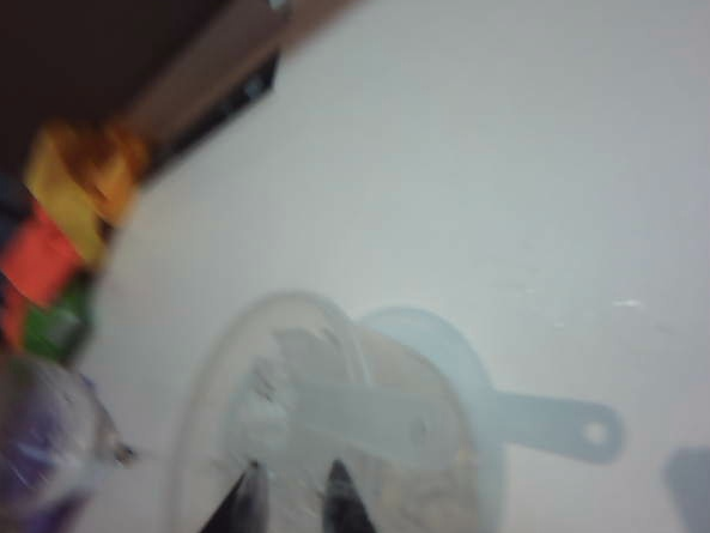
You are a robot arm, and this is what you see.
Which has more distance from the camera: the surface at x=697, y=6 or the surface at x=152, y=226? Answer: The surface at x=152, y=226 is farther.
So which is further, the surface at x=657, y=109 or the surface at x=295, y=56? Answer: The surface at x=295, y=56 lies farther out.
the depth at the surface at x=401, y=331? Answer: About 30.6 centimeters from the camera.
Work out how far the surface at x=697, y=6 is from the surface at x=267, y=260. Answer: About 32.5 centimeters, straight-line.
